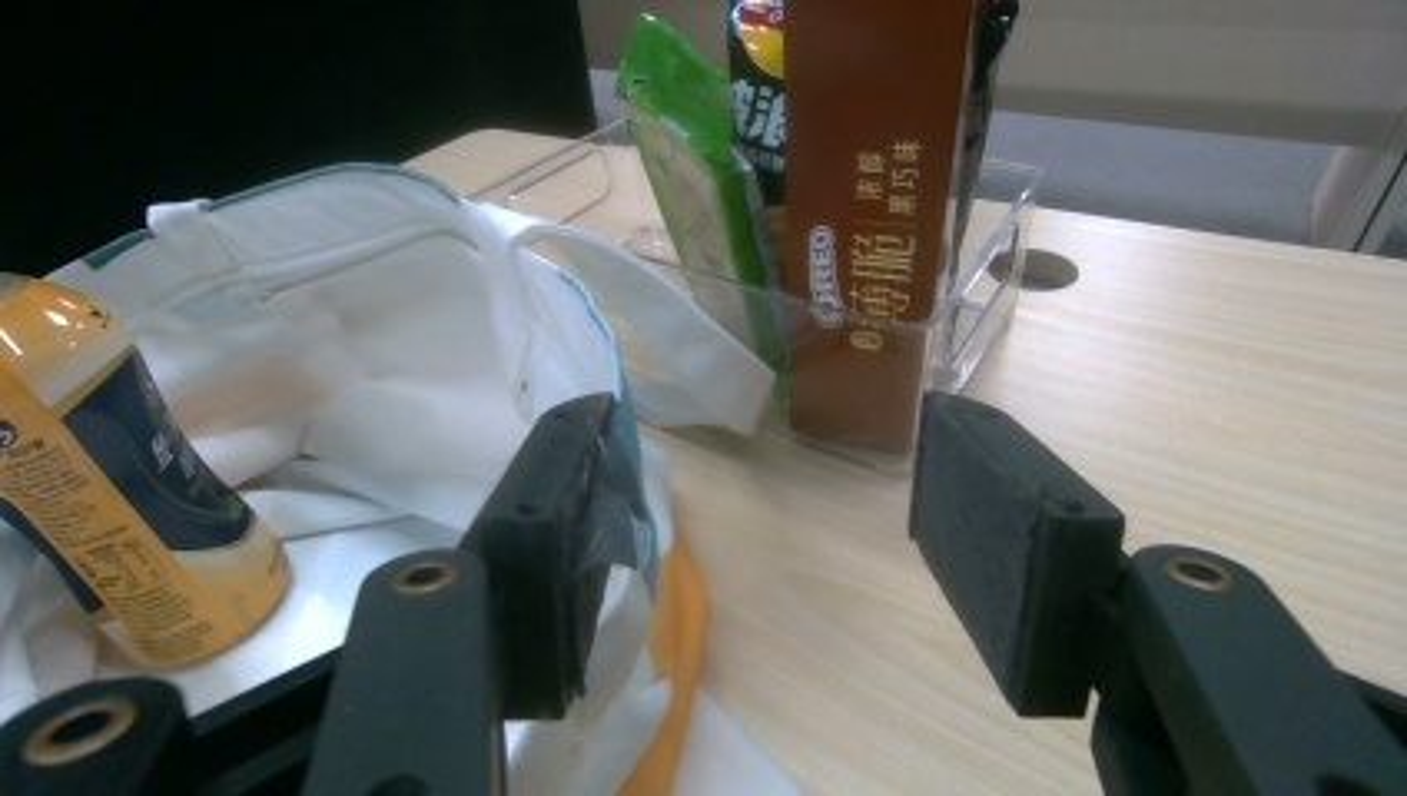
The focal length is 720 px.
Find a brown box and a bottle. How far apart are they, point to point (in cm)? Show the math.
Brown box: at (877, 54), depth ~ 20.9 cm
Bottle: at (164, 552), depth ~ 23.4 cm
Difference in the image plane ~ 27.2 cm
Depth difference = 23.4 - 20.9 = 2.5 cm
Total distance = sqrt(difference in the image plane**2 + depth difference**2) = sqrt(27.2**2 + 2.5**2) = 27.3 cm
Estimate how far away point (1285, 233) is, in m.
1.585
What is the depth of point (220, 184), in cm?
119.0
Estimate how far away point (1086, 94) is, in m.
1.350
